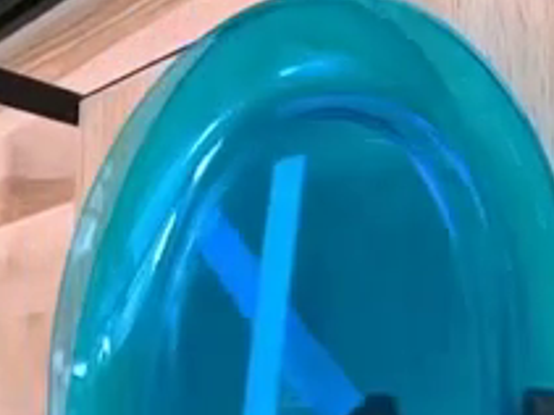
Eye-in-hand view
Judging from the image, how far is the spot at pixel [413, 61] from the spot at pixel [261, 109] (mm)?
43 millimetres

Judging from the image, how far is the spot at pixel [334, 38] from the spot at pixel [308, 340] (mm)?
62 millimetres

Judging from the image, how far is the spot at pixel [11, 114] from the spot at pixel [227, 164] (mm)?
252 millimetres

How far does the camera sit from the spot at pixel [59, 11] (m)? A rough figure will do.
0.41 metres

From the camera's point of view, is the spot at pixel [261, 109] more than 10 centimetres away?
yes

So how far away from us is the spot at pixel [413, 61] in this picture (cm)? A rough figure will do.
16 centimetres

